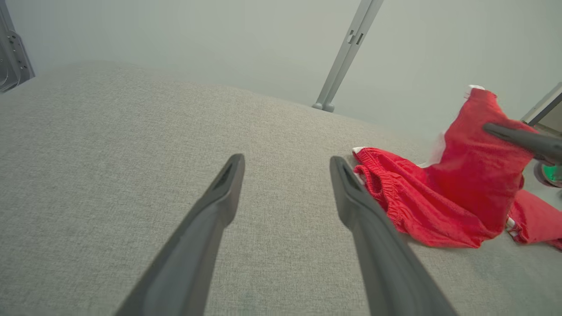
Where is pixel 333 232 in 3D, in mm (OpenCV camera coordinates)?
(60, 91, 236)

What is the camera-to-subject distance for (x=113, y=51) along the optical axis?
0.613 meters

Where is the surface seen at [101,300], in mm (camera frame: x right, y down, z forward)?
(-129, 108, 144)

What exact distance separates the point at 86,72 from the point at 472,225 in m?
0.613

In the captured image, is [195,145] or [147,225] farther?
[195,145]

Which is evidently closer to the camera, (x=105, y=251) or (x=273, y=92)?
(x=105, y=251)

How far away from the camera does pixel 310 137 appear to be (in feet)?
1.170

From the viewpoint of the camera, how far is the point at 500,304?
237 mm

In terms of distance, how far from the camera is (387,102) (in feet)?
2.676

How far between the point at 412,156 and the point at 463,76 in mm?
612

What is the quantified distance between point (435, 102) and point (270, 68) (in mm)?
668

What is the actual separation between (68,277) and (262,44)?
653mm

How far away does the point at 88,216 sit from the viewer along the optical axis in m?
0.177

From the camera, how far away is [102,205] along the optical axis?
18.7cm

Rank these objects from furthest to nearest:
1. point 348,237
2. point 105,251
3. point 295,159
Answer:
point 295,159 > point 348,237 > point 105,251

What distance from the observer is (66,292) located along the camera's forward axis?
0.140 m

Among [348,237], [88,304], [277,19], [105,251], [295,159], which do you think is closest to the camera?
[88,304]

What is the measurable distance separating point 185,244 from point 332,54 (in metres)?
0.727

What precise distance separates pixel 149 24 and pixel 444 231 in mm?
803

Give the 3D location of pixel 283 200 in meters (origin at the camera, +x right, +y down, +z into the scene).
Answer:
(0.003, 0.058, 0.246)

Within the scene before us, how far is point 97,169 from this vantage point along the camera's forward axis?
0.209 metres

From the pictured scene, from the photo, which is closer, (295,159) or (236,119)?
(295,159)

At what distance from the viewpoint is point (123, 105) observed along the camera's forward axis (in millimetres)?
288
